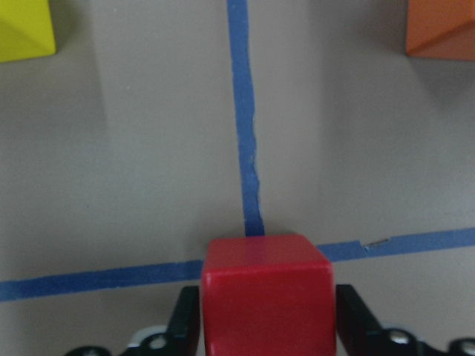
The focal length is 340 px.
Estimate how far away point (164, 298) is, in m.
0.17
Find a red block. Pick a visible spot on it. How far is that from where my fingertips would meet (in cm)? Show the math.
Where the fingertips would meet: at (266, 302), depth ≈ 16.0 cm
Red block: at (269, 288), depth ≈ 12.6 cm
Forward = object depth − fingertip depth = 12.6 − 16.0 = -3.4 cm
Right of the fingertips ≈ -0.1 cm
Down from the fingertips ≈ -1.7 cm
Straight-line distance = √(forward² + right² + down²) = √((-3.4)² + (-0.1)² + (-1.7)²) = 3.8 cm
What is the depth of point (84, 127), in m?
0.17
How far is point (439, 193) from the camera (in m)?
0.18
